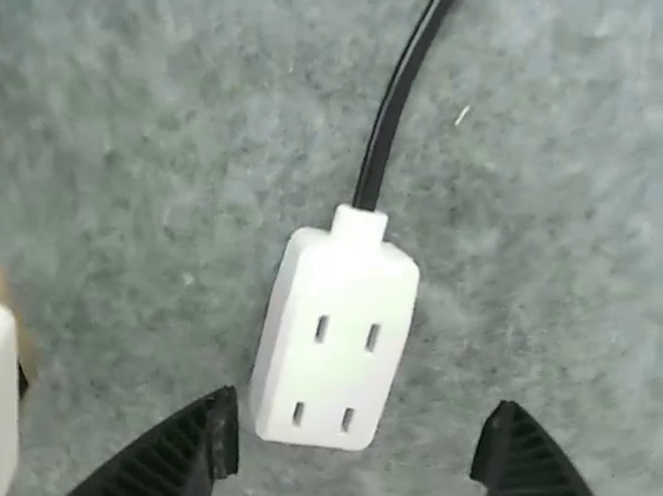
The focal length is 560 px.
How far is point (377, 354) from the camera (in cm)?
13.0
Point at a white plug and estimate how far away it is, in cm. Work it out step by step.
Location: (342, 302)
Edge pixels: (308, 446), (364, 210)
Size in pixels = sqrt((364 - 308)^2 + (446 - 210)^2) = 243 px
True size: about 5.8 cm
Depth = focal length * true size / size in pixels = 560 * 5.8 / 243 = 13.4 cm
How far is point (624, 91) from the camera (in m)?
0.12
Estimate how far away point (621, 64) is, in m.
0.12
